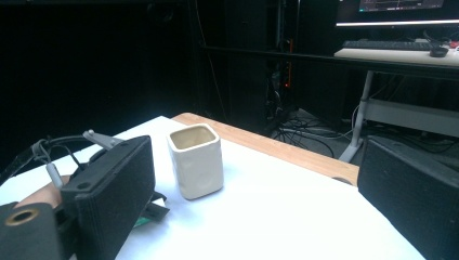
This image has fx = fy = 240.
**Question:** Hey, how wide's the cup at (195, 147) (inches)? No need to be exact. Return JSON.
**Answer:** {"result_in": 3}

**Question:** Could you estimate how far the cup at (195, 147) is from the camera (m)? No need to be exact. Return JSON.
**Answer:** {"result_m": 0.37}

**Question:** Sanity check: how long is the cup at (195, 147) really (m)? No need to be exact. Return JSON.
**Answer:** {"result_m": 0.13}

